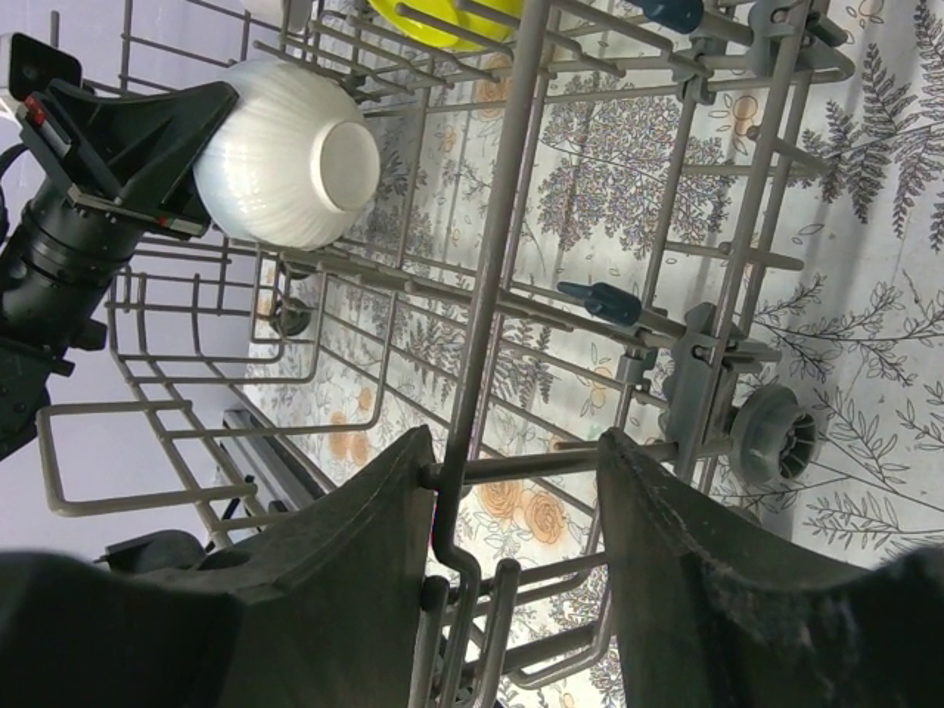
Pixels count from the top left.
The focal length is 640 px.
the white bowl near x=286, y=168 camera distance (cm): 35.3
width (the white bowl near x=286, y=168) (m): 0.091
